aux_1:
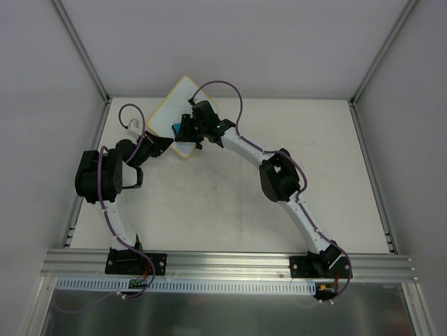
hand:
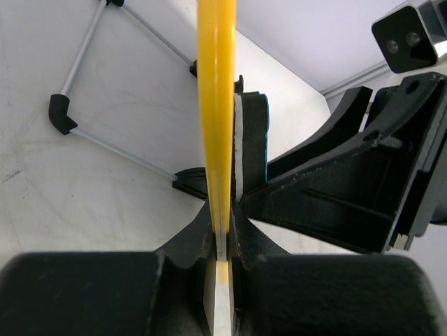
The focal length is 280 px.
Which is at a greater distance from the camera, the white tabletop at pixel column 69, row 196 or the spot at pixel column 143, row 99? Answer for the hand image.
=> Farther: the spot at pixel column 143, row 99
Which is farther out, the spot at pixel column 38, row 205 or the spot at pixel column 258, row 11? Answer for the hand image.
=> The spot at pixel column 258, row 11 is the farther one.
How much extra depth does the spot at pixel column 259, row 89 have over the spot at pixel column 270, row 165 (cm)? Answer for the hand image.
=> 28cm behind.
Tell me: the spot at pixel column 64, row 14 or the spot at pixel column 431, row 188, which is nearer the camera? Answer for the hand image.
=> The spot at pixel column 431, row 188, by the look of it.
